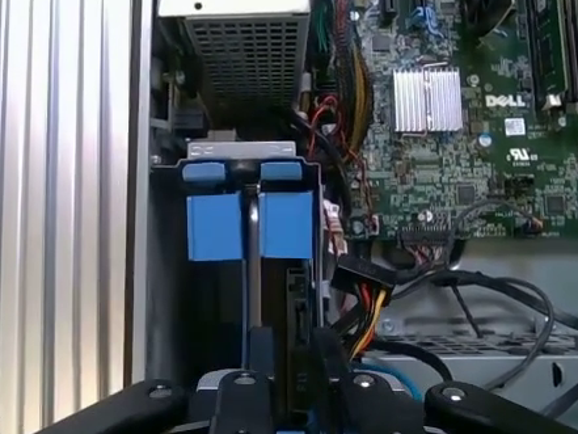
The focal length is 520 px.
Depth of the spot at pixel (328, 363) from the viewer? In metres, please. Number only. 0.132
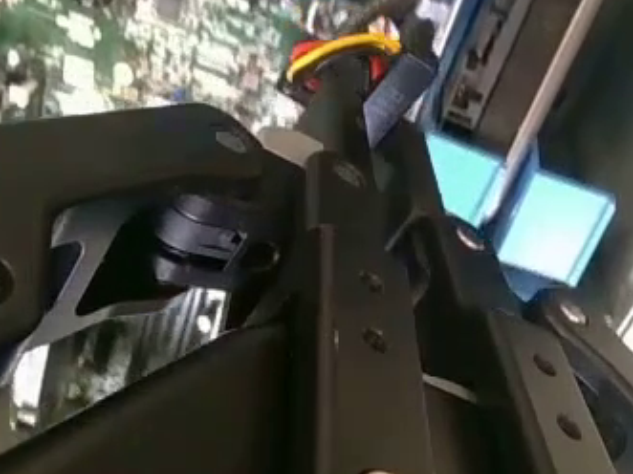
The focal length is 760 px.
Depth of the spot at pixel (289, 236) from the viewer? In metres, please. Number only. 0.112
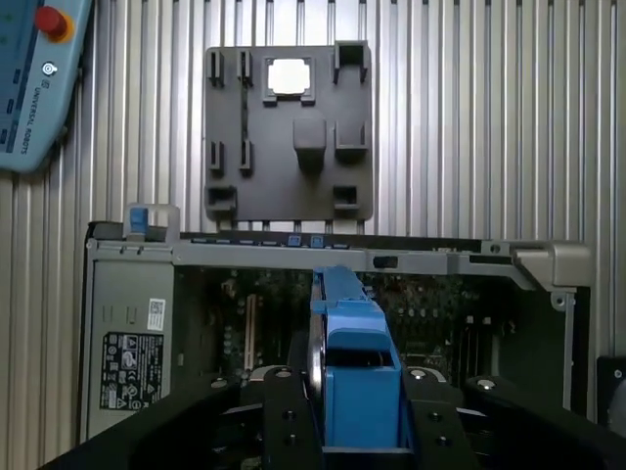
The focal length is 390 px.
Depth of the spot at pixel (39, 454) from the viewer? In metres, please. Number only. 0.483
